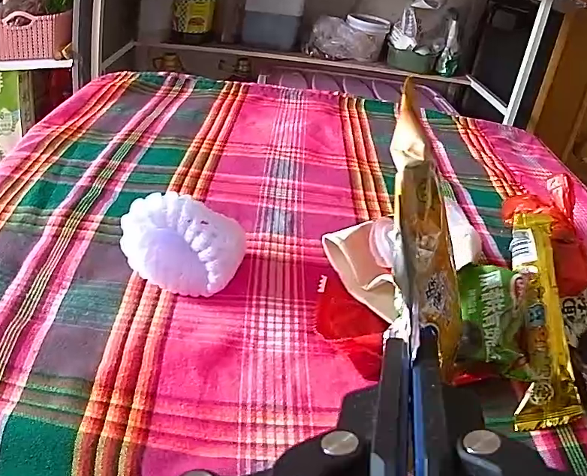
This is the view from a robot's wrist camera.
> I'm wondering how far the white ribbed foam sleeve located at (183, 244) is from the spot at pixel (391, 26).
Roughly 120.6 cm
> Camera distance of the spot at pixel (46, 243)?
Roughly 27.5 cm
